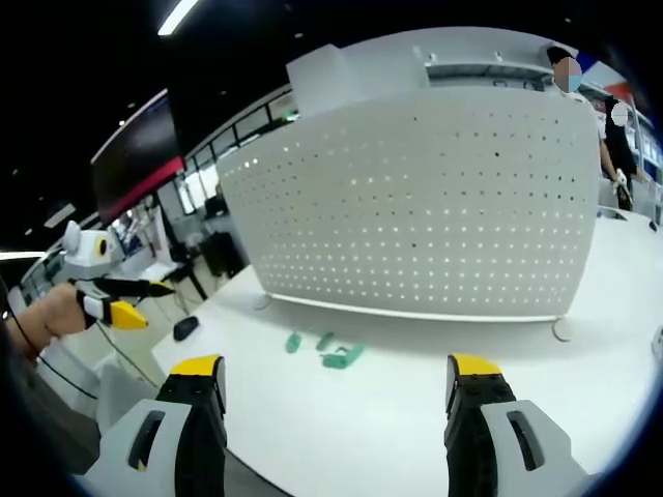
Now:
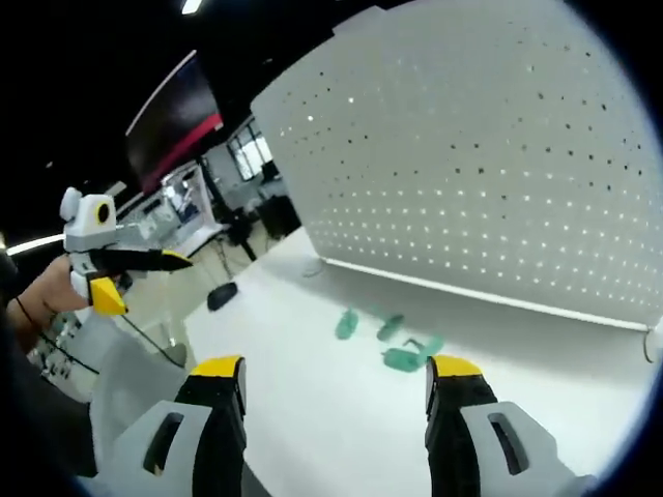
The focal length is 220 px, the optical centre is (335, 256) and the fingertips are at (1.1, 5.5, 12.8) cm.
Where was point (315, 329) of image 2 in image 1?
[268, 349]
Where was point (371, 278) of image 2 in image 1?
[310, 307]
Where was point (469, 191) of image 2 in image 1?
[402, 227]
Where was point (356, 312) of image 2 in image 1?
[300, 334]
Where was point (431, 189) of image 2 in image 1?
[367, 228]
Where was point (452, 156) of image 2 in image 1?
[388, 203]
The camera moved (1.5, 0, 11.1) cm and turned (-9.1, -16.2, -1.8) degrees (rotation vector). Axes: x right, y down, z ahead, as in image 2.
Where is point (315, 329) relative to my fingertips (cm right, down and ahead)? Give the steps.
Match in image 1: (268, 349)
Lens distortion: too large to triangulate
Estimated depth ≈ 32.9 cm
Right of the camera ≈ -3.2 cm
Down from the camera ≈ 11.5 cm
From the fingertips = (right, down, depth) - fingertips = (-3.2, 11.5, 32.9) - (1.1, 5.5, 12.8) = (-4.3, 6.0, 20.1) cm
Between the fingers? no
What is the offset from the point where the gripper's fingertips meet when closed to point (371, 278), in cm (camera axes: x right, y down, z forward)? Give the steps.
Match in image 1: (310, 307)
Lens distortion: small
Corrected for the turn = (310, 307) rotated by (9.1, 16.2, 1.8) degrees = (372, 271)
Disparity in y = 271 - 278 = -7 px, too small to triangulate
Estimated depth ≈ 38.6 cm
Right of the camera = (x - centre x) * depth / focal length = (371 - 335) * 38.6 / 220 = 6.3 cm
Down from the camera = (y - centre y) * depth / focal length = (278 - 256) * 38.6 / 220 = 3.9 cm
From the fingertips = (right, down, depth) - fingertips = (6.3, 3.9, 38.6) - (1.1, 5.5, 12.8) = (5.2, -1.6, 25.8) cm
Between the fingers? no
